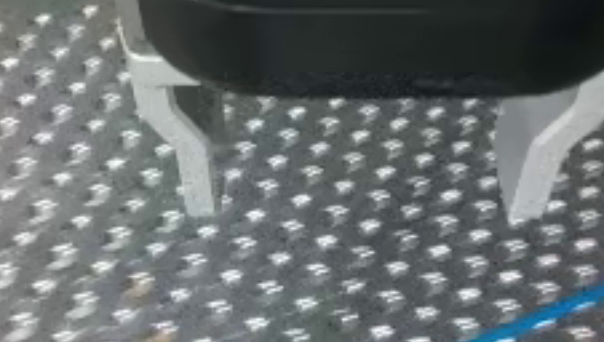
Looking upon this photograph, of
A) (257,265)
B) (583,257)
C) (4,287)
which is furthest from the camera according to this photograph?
(583,257)

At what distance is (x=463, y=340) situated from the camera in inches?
11.56

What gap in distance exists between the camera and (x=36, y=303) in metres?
0.271

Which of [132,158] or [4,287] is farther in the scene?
[132,158]

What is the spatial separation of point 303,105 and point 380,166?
0.139 ft

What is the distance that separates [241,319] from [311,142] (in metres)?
0.085

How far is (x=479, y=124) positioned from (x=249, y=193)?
111 millimetres

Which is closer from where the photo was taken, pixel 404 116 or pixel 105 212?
pixel 105 212

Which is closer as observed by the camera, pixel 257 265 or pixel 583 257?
pixel 257 265

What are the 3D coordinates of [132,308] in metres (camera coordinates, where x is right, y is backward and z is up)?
(-0.058, -0.276, -0.047)

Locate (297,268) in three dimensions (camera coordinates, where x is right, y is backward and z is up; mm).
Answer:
(-1, -298, -36)

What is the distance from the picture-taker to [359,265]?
0.303 m

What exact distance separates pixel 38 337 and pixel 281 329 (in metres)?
0.080

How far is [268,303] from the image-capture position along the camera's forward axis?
287 millimetres

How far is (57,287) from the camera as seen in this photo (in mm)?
275

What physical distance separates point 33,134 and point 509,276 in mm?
190

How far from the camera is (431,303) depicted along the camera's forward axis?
300 millimetres

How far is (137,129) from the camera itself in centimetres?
32.0

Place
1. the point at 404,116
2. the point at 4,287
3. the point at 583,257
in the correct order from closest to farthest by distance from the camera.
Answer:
the point at 4,287, the point at 583,257, the point at 404,116

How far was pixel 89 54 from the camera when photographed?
0.338 m

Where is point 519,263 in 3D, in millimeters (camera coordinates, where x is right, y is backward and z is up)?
(85, -318, -36)

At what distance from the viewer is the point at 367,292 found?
0.297 meters

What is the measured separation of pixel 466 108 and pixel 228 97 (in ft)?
0.349
